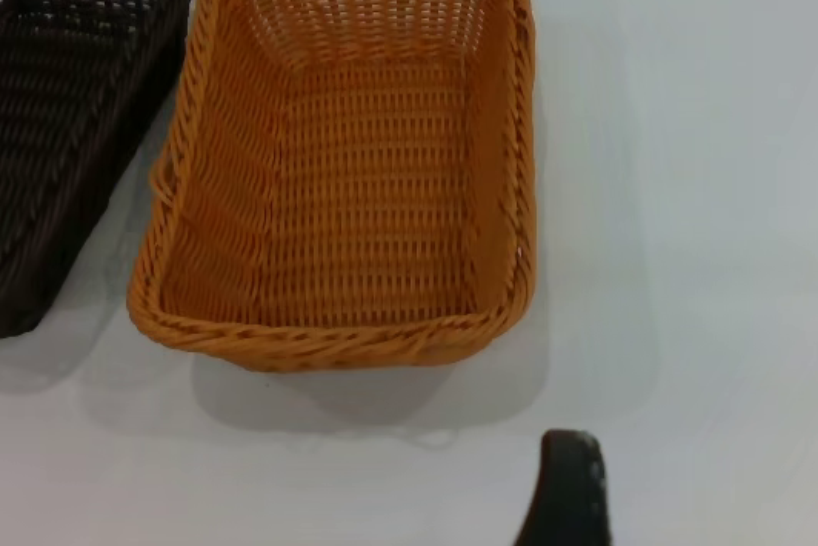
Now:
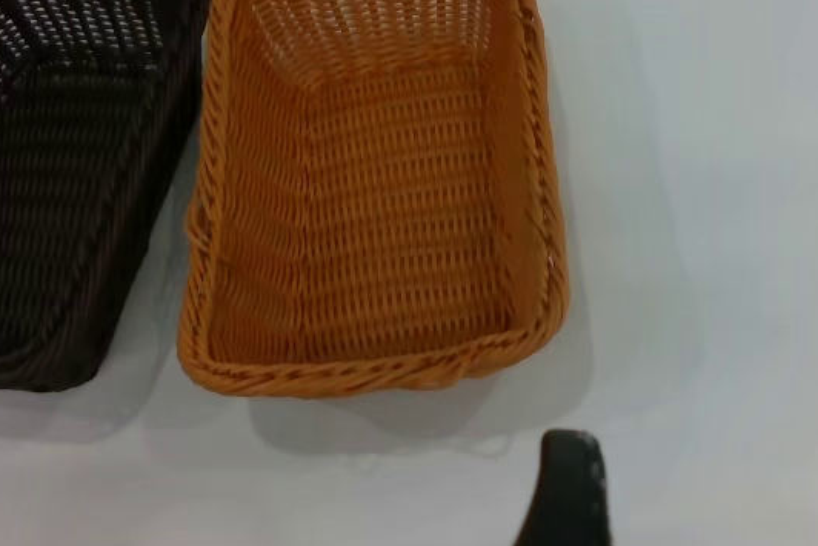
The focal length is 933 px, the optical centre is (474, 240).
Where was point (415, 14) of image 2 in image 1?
[409, 7]
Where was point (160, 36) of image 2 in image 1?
out of view
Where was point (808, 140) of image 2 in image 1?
[781, 174]
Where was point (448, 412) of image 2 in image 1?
[396, 400]
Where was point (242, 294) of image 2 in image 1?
[200, 255]
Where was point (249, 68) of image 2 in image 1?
[236, 37]
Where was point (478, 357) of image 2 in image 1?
[436, 335]
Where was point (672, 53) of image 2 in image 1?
[657, 76]
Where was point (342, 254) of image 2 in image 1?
[306, 233]
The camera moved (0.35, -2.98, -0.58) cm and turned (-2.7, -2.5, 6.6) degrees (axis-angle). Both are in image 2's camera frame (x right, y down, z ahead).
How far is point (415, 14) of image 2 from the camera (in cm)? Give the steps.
Same point in image 1: (409, 7)
Lens distortion: small
Without the rotation = (409, 7) rotated by (2.7, 2.5, -6.6) degrees = (420, -33)
Disparity in y = -33 - 14 = -47 px
Pixels from centre = -33 - 240 = -273 px
Depth = (focal length * move down - pixels from centre * move ahead) / disparity = (933 * (-2.98) - (-273) * (-0.58)) / (-47) = (-2780.34 - 158.34) / (-47) = -2938.68 / (-47) = 62.5 cm
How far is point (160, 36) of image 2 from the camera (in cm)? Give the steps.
Same point in image 1: out of view, so can't triangulate
Depth by eye ~ 65.5 cm
